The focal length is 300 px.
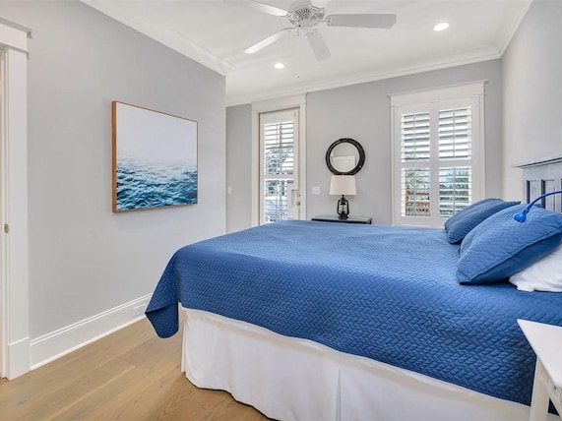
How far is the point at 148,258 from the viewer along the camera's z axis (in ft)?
9.34

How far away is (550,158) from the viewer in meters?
1.77

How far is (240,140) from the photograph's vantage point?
5.10m

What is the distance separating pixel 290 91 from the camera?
4.59 m

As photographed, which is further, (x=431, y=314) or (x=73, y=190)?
(x=73, y=190)

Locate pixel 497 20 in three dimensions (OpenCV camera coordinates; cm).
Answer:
(198, -175, 281)

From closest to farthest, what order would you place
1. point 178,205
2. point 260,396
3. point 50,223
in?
point 260,396 → point 50,223 → point 178,205

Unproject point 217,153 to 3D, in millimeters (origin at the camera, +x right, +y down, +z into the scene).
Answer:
(-774, -685, 3646)

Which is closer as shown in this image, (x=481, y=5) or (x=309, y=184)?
(x=481, y=5)

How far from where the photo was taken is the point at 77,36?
87.2 inches

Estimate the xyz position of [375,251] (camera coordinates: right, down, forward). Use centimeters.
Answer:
(54, 24, 176)

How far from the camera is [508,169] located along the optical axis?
3212 mm

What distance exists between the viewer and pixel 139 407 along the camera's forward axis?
64.6 inches

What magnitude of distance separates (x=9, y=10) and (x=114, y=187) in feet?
4.15

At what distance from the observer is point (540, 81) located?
7.47 ft

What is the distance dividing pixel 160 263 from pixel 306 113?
2941 mm

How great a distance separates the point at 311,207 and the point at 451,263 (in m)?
3.06

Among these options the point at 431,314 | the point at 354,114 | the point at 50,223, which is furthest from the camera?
the point at 354,114

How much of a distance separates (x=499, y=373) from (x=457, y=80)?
3546 millimetres

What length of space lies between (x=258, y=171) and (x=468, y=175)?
2935 mm

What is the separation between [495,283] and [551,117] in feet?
5.46

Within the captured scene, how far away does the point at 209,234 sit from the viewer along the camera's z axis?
3600mm

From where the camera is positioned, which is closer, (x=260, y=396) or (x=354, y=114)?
(x=260, y=396)
